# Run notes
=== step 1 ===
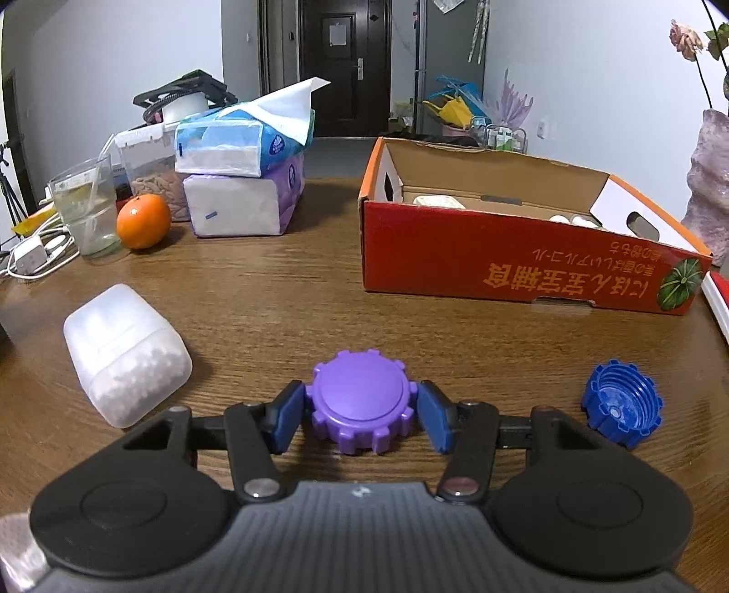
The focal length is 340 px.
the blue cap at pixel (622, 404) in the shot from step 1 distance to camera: 155 mm.
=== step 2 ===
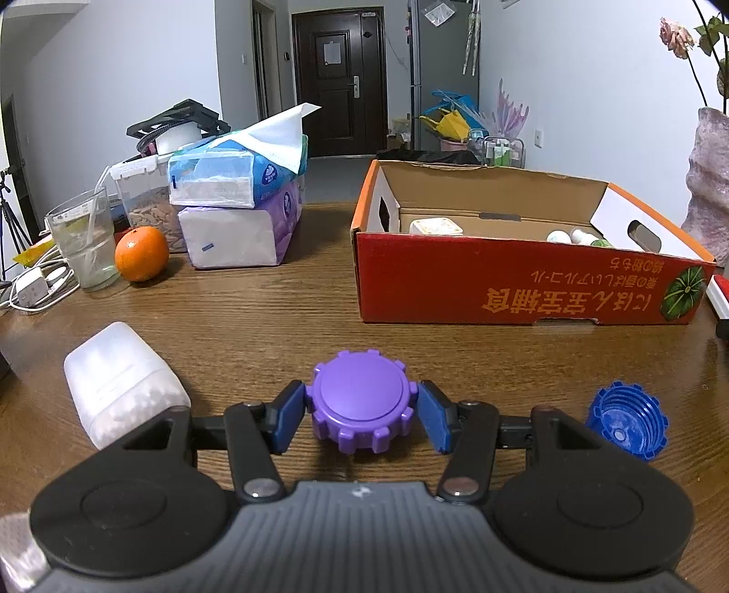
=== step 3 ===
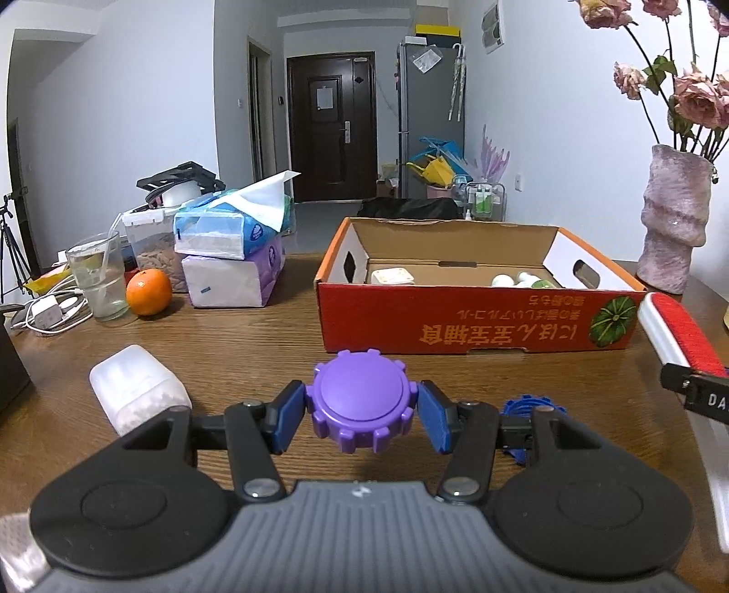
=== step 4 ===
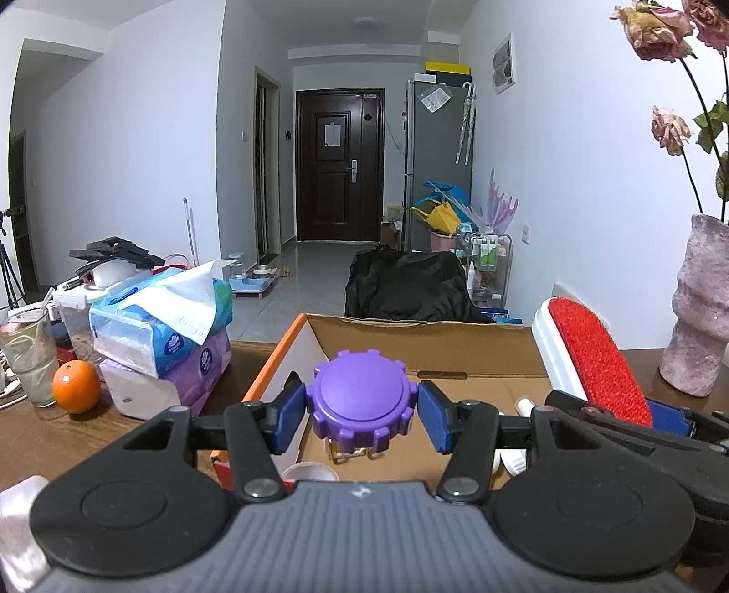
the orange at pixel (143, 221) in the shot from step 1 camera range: 290 mm.
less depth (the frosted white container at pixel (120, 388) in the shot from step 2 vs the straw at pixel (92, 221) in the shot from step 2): The frosted white container.
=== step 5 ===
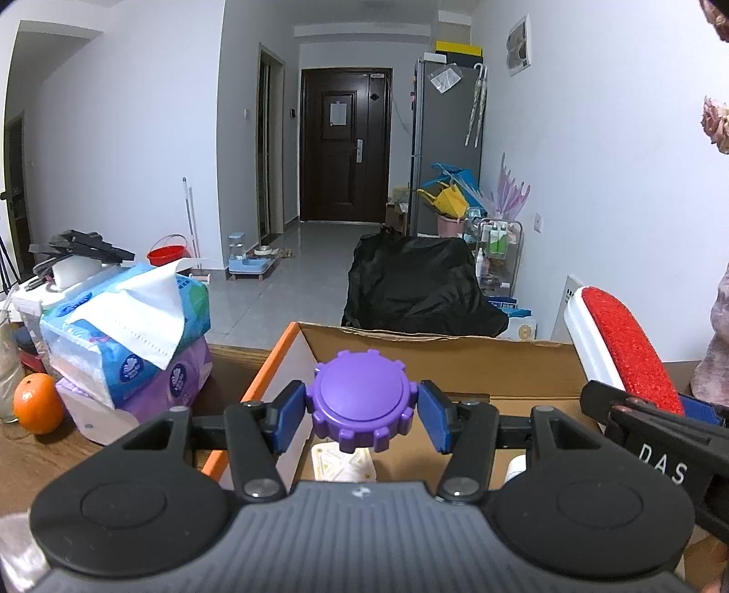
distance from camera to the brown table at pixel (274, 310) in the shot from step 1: 234 mm.
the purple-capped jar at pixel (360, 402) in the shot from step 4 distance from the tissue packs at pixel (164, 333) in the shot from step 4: 207 mm.
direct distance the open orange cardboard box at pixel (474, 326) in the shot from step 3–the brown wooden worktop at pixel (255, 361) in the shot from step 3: 200 mm.
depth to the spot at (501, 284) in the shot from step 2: 214 mm.
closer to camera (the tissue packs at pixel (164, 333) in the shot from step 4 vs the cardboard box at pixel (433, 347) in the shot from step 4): The tissue packs.
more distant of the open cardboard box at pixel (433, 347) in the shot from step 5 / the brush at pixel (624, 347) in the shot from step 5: The open cardboard box.
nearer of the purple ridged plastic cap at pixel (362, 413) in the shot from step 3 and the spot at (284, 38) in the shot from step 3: The purple ridged plastic cap at pixel (362, 413) in the shot from step 3.
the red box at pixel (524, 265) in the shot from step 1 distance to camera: 218 mm.
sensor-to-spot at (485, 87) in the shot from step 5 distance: 2178 mm.
